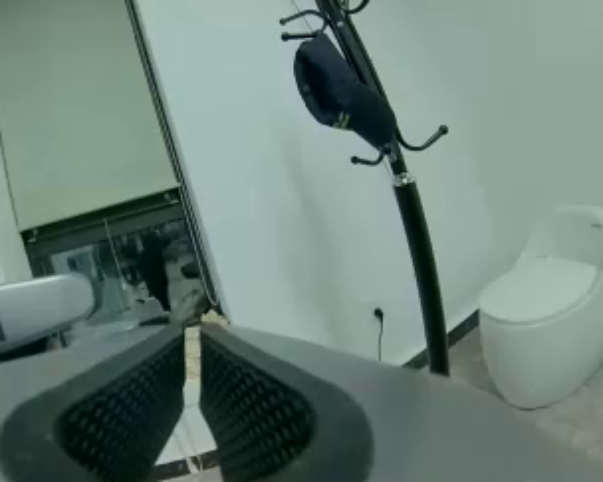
is pixel <88, 106> closer than 200 centimetres to the camera
A: Yes
B: No
=> A
is pixel <379, 187> closer than 70 centimetres to the camera
A: Yes
B: No
=> B
is pixel <447, 356> closer than 30 centimetres to the camera
A: No
B: Yes
=> A
is pixel <342, 328> closer than 70 centimetres to the camera
A: No
B: Yes
=> A
is pixel <381, 231> closer than 60 centimetres to the camera
A: Yes
B: No
=> B
is pixel <153, 12> closer than 70 centimetres to the camera
A: No
B: Yes
=> A
Could you estimate how far pixel <48, 153> is from the camera?
A: 65.1 centimetres
B: 92.5 centimetres
=> B
